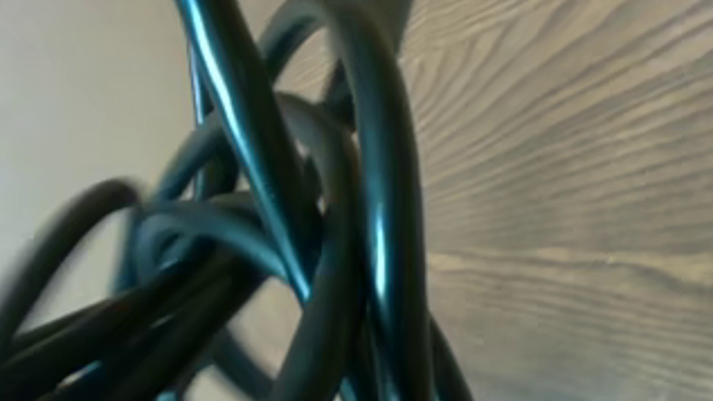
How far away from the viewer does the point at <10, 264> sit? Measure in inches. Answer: 33.8
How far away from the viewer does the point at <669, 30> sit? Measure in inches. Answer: 11.1
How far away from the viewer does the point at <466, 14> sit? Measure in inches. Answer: 16.5
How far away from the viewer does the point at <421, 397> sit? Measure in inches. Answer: 3.3
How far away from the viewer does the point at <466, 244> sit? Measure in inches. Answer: 17.1
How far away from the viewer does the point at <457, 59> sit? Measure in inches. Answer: 16.9
